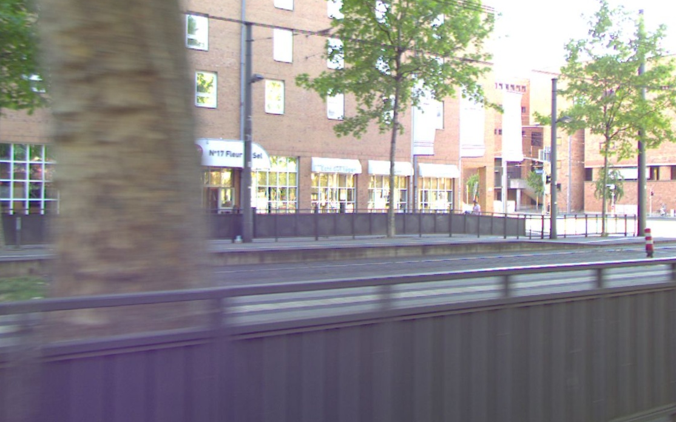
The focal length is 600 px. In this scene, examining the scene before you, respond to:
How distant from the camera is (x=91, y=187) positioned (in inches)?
109

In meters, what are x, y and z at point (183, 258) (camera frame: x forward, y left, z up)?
(2.94, 0.76, -0.23)

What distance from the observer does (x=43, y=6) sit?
2.72m

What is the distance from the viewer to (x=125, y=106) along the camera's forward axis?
279 centimetres

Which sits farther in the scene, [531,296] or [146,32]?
[531,296]

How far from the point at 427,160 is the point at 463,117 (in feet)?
17.6

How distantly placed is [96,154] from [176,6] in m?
0.91

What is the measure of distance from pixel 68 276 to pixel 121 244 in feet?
30.8

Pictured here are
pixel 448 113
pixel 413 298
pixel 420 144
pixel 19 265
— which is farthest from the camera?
pixel 448 113

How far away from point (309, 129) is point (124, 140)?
101 feet

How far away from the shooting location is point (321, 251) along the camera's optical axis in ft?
50.7

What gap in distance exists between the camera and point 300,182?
32994mm

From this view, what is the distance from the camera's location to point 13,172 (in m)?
30.6

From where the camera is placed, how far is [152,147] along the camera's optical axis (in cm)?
285

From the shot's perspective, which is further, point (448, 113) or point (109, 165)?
point (448, 113)

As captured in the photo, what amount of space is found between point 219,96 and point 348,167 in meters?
8.39

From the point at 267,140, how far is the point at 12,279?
2197cm

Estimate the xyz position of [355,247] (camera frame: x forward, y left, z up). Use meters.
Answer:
(16.05, -0.46, -0.92)

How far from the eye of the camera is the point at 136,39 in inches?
110

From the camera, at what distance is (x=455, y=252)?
1691 centimetres

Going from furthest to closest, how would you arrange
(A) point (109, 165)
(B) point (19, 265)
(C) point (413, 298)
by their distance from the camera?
(B) point (19, 265) → (C) point (413, 298) → (A) point (109, 165)

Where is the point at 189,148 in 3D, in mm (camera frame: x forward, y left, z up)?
(3115, 785, 319)

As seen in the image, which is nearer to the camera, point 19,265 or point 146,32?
point 146,32
